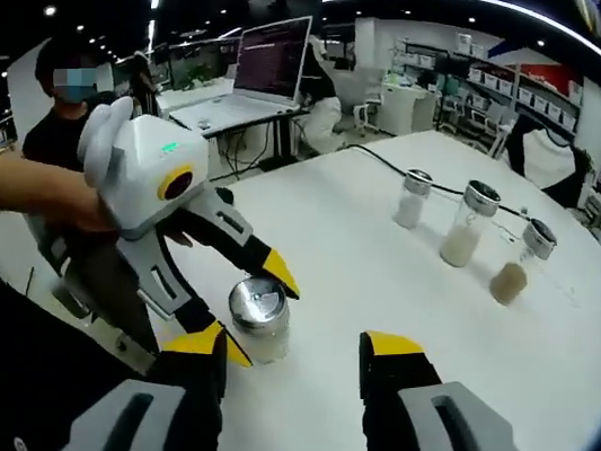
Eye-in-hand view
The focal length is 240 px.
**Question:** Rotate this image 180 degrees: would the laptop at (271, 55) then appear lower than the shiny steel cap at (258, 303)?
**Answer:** yes

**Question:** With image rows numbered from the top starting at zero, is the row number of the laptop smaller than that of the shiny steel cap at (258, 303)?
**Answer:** yes

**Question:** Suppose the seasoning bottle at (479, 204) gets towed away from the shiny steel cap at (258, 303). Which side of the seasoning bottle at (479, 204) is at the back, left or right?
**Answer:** left

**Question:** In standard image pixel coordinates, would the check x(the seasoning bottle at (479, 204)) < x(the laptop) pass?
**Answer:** no

